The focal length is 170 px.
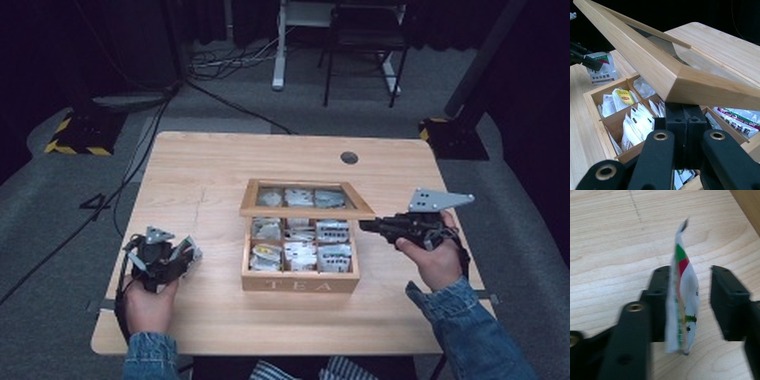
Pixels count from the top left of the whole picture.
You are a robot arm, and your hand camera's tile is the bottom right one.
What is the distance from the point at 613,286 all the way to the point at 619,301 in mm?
15

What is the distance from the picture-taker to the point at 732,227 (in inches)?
7.56

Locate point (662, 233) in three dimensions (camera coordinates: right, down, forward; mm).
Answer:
(-3, -55, 183)

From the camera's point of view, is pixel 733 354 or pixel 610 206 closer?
pixel 733 354

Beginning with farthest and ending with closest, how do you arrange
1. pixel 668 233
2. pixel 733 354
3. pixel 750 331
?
pixel 668 233
pixel 733 354
pixel 750 331

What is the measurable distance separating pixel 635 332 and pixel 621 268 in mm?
111

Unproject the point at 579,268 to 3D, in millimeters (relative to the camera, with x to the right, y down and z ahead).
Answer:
(-77, -15, 162)

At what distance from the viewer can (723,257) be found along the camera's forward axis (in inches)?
6.87

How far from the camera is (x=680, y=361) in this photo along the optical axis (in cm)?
13.3

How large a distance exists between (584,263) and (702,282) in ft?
0.36

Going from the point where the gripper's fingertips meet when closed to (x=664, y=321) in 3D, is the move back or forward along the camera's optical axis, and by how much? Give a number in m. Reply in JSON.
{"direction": "back", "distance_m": 0.023}

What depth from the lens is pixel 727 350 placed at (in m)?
0.14

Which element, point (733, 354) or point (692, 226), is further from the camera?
point (692, 226)

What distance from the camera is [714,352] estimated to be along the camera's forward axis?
0.447ft

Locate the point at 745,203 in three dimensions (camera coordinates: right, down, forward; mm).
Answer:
(96, -98, 197)

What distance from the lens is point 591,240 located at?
0.17 metres

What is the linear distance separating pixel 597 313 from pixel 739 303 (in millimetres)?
114

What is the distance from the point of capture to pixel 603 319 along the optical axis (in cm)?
14.4

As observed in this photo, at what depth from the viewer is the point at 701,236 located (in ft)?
0.61

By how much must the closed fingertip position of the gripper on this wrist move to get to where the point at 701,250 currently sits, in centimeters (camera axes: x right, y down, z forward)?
(2.4, -3.1, 6.9)

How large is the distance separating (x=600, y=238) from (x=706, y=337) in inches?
5.43

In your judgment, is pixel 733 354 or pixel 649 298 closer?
pixel 649 298

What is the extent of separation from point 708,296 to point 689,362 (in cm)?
5.9

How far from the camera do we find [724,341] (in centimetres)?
14.0

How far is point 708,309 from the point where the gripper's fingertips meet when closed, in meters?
0.06

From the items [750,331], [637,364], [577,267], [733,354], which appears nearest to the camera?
[637,364]

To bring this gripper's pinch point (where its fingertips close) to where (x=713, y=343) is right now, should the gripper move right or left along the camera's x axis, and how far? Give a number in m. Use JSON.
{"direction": "right", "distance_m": 0.027}
